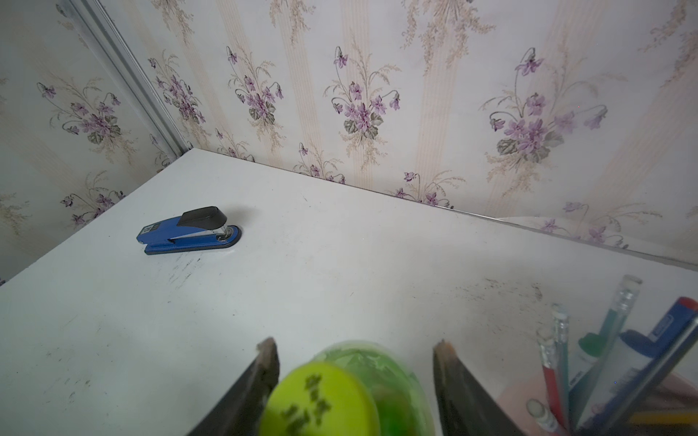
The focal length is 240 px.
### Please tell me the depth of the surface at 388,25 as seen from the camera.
around 12.2 in

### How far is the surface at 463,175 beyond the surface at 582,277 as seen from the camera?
around 3.6 in

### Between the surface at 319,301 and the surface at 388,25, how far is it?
around 13.4 in

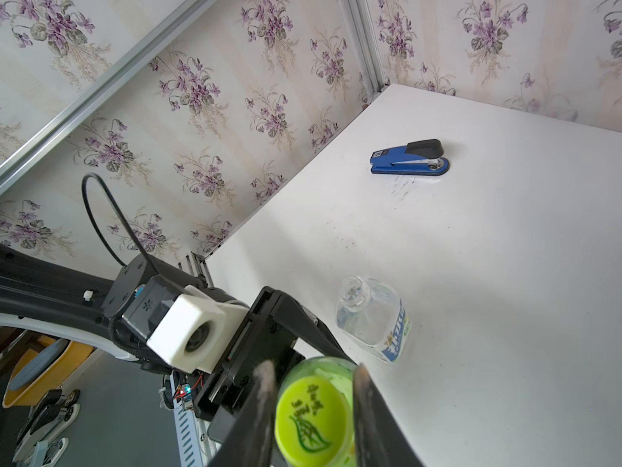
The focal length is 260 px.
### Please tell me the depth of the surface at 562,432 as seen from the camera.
around 10.9 in

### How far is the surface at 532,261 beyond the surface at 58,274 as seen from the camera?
around 4.7 in

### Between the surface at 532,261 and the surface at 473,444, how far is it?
around 9.3 in

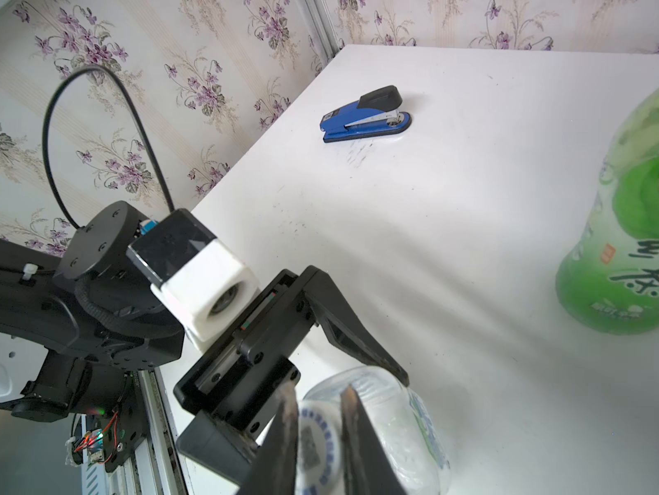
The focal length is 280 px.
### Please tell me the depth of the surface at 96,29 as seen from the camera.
around 18.0 in

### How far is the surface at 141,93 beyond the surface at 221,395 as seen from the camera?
around 14.4 in

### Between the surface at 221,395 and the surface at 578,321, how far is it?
around 11.4 in

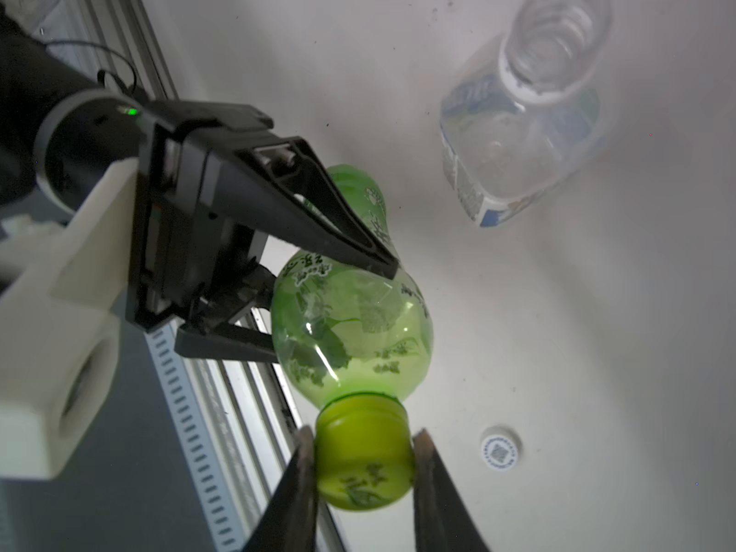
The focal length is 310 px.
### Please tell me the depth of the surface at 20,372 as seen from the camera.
around 2.5 in

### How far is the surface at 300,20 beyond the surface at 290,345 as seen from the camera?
around 8.7 in

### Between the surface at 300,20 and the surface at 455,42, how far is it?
around 6.7 in

